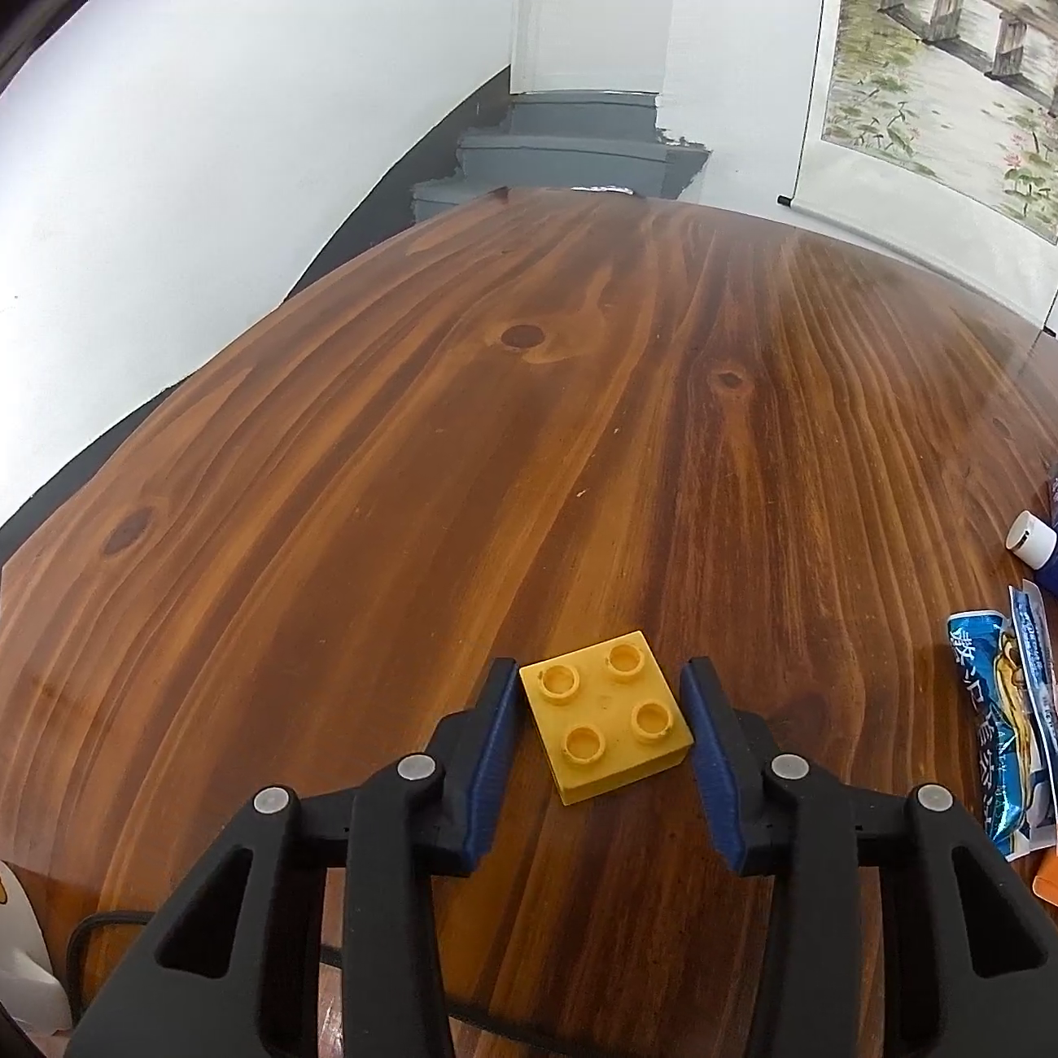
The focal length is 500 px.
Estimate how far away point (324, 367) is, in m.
0.227
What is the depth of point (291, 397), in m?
0.208
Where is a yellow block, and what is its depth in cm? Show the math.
Location: (605, 714)
Edges: (541, 738), (672, 694)
Size in pixels = sqrt((672 - 541)**2 + (738 - 694)**2) = 138 px
Actual size ~ 3.0 cm
Depth = focal length * actual size / size in pixels = 500 * 3.0 / 138 = 10.9 cm
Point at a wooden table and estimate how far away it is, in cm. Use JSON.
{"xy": [523, 424], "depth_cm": 19.8}
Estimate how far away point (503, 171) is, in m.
1.339
